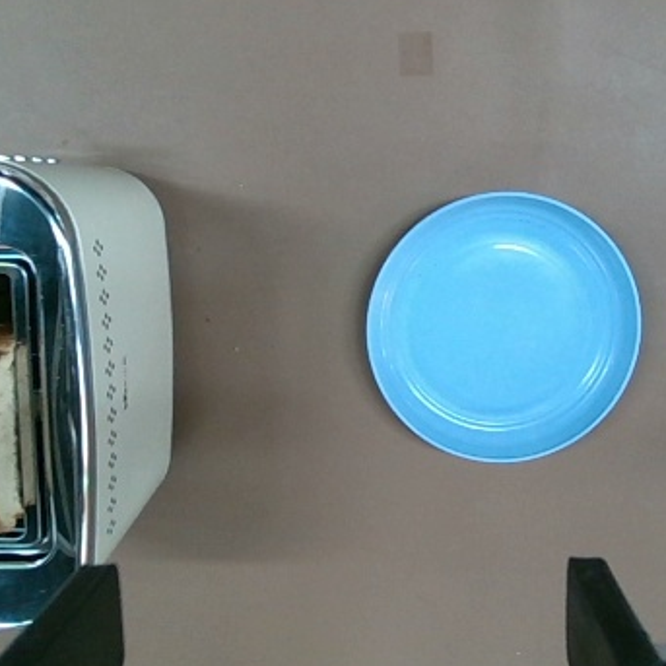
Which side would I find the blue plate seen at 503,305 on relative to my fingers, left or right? right
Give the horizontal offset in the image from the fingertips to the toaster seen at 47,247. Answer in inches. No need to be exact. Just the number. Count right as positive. -6
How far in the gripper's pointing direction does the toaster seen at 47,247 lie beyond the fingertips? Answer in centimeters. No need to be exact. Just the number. 21
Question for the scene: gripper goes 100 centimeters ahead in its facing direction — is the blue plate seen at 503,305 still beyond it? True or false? false
